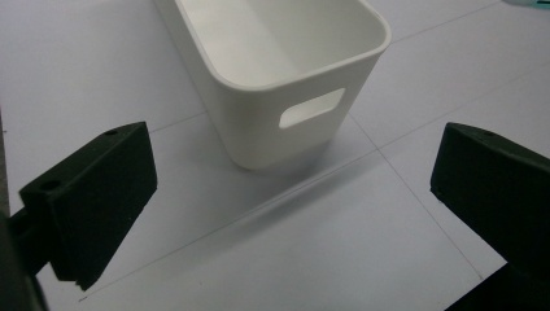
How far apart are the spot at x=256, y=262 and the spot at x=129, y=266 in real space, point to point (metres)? ~0.077 m.
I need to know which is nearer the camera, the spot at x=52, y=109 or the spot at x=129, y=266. The spot at x=129, y=266.
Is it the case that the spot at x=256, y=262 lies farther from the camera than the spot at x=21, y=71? Nope.
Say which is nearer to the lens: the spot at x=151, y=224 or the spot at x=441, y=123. The spot at x=151, y=224.
